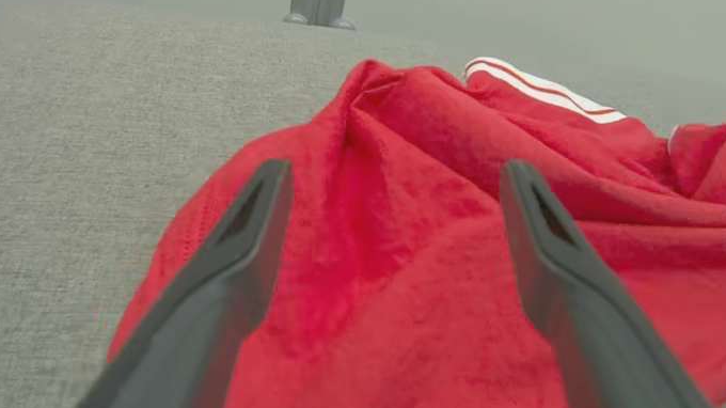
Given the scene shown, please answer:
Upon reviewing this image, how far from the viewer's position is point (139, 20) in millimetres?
353

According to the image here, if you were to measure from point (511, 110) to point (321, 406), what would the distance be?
168 millimetres

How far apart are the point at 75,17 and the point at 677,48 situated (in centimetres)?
93.7

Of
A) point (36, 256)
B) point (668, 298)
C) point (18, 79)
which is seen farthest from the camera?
point (18, 79)

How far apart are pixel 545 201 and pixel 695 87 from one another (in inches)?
18.80

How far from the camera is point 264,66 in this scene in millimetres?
325

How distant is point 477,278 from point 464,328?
2.2cm

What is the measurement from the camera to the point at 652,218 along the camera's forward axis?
22.5 cm

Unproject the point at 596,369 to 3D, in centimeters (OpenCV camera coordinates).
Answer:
(3.0, 2.1, 6.8)

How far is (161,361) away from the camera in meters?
0.065

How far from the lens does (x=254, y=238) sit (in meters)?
0.083

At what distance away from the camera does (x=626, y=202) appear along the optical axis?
22.4 centimetres

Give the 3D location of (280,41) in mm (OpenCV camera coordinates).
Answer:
(-59, -117, 366)

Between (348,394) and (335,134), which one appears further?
(335,134)

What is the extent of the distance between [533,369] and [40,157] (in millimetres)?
222

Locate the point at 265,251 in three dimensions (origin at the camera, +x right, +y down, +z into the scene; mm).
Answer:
(-16, 8, 87)

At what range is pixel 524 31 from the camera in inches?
31.40

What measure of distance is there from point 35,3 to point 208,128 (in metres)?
0.194

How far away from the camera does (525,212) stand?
9.1 cm

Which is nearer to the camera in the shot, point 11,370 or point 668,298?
point 11,370

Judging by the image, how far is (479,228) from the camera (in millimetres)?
212

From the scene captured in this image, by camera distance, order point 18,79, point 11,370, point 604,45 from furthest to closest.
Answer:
point 604,45, point 18,79, point 11,370

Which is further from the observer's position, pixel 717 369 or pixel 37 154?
pixel 37 154
